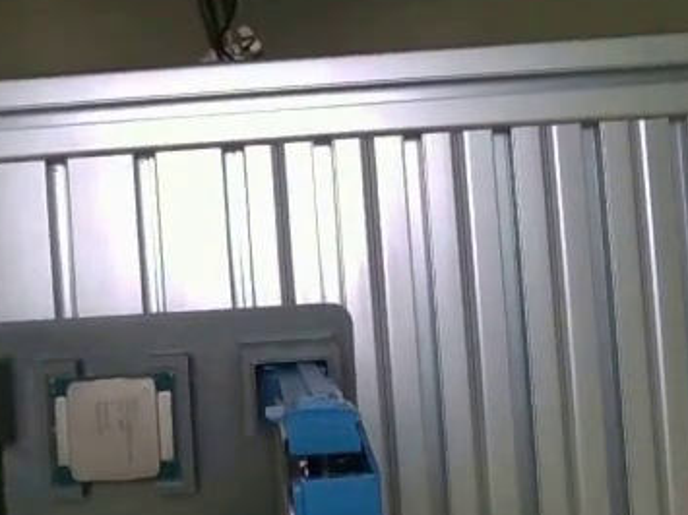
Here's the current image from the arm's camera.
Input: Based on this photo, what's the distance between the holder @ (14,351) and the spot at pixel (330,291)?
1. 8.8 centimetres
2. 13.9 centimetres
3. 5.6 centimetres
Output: 2. 13.9 centimetres
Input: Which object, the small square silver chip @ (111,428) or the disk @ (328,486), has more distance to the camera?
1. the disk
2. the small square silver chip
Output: 2. the small square silver chip
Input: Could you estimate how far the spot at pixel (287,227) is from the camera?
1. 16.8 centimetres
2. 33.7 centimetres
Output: 2. 33.7 centimetres
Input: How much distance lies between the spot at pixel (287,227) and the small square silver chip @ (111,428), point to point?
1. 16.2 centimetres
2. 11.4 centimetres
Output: 2. 11.4 centimetres
